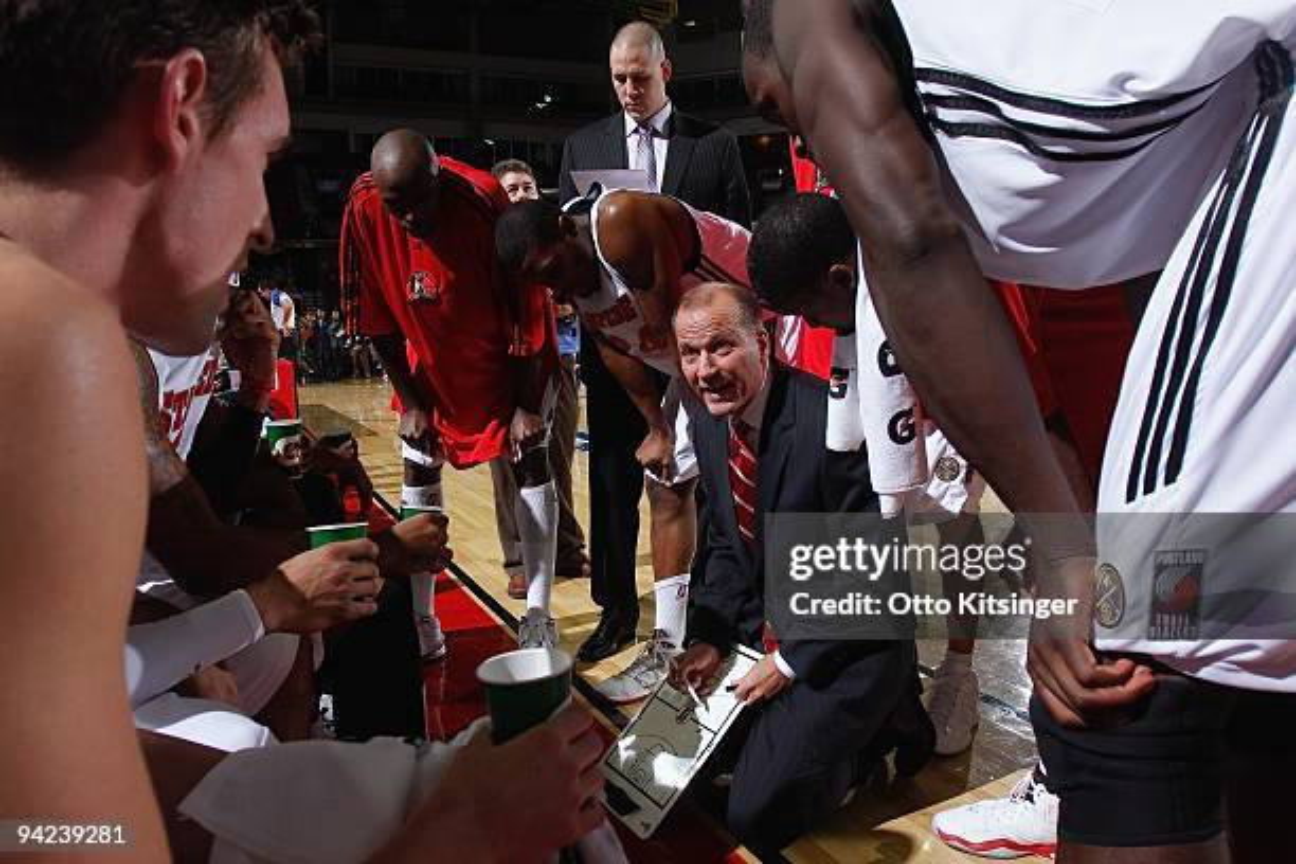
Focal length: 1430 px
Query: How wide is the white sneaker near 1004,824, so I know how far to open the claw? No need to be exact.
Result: 0.1 metres
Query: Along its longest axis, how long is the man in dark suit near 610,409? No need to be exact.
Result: 1.7 metres
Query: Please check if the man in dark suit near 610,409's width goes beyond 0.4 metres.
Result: yes
